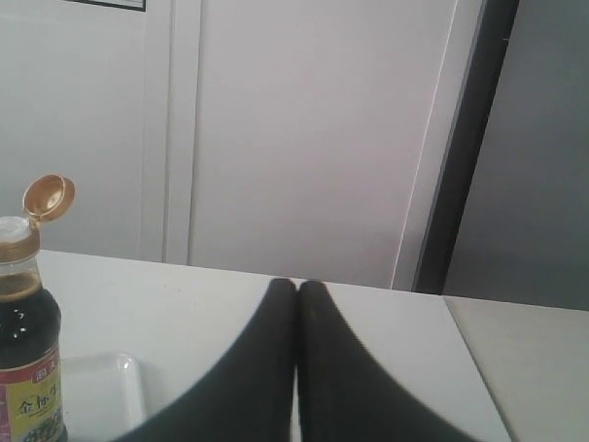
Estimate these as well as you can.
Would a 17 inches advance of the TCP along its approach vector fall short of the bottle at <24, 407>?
nope
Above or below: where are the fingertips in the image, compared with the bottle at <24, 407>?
above
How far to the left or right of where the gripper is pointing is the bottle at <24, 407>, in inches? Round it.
left 8 inches
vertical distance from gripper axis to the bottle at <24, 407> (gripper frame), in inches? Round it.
down 9 inches
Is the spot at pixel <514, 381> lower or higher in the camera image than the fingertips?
lower
